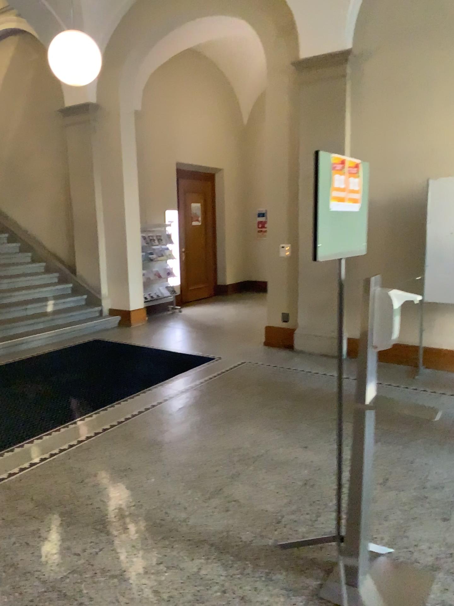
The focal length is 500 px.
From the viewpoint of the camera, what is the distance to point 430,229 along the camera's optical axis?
479cm

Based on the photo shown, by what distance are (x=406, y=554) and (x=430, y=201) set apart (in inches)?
135

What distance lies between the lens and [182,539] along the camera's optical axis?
248 centimetres

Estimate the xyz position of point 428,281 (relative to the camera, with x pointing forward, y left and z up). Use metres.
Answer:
(4.86, -1.96, 0.14)

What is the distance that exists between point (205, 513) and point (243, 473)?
48cm

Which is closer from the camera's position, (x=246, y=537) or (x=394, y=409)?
(x=246, y=537)

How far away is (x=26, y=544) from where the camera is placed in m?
2.46

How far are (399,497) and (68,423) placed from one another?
2457 mm

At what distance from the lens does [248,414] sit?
13.3 feet

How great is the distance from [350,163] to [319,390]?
2952 mm

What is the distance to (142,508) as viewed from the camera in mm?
2746

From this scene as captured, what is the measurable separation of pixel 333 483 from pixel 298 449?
48 centimetres

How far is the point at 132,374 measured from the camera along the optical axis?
16.4ft

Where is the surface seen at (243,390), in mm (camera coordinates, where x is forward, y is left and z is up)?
(4594, -161, -864)

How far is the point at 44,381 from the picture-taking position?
190 inches

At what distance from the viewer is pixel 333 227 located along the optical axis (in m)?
1.97

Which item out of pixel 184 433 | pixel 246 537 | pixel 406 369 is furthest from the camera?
pixel 406 369

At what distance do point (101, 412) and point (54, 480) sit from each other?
107 centimetres

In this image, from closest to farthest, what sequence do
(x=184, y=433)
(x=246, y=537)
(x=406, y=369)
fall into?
1. (x=246, y=537)
2. (x=184, y=433)
3. (x=406, y=369)

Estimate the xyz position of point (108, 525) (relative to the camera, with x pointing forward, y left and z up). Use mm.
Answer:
(2602, 609, -1190)

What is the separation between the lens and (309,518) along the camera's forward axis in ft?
8.67
